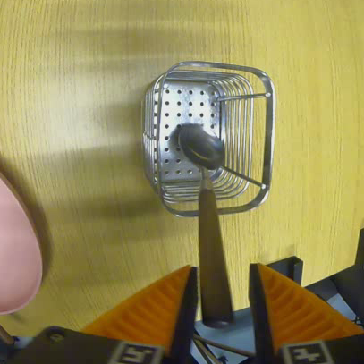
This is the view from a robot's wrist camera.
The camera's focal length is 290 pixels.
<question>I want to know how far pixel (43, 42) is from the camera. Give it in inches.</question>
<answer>Around 8.7 in.</answer>
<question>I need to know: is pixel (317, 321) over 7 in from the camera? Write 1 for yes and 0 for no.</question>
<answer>0</answer>
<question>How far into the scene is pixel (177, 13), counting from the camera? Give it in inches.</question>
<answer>Around 9.6 in.</answer>
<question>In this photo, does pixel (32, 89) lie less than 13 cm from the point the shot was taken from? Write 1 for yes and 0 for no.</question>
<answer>0</answer>
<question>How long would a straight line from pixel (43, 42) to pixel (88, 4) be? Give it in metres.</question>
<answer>Around 0.060 m.</answer>
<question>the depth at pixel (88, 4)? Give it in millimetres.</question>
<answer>Around 221 mm.</answer>
